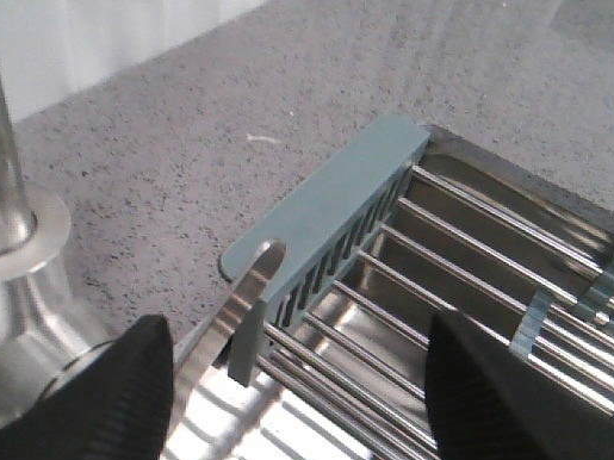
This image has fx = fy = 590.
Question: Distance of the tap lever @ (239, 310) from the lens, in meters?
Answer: Roughly 0.196 meters

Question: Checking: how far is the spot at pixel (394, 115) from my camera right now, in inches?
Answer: Roughly 16.2 inches

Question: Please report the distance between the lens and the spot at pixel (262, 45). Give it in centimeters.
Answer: Roughly 45.0 centimeters

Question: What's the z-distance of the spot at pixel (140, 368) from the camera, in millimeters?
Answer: Roughly 99 millimeters

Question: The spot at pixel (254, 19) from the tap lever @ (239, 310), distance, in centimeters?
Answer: Roughly 34.3 centimeters

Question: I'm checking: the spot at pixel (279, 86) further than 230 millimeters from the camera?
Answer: Yep

